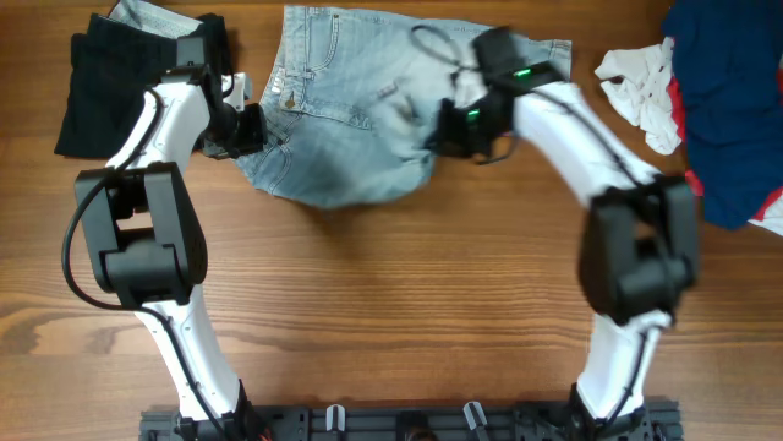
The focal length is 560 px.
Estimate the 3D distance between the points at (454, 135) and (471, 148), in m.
0.04
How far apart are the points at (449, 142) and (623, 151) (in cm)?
29.4
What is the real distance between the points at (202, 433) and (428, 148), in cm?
51.0
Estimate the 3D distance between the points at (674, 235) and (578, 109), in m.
0.17
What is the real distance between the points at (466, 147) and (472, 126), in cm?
4.1
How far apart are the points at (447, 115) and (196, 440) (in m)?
0.54
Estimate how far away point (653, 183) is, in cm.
51.1
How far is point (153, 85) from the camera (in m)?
0.67
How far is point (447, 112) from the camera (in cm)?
79.5
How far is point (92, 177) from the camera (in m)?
0.52
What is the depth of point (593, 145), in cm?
54.9
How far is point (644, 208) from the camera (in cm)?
53.5
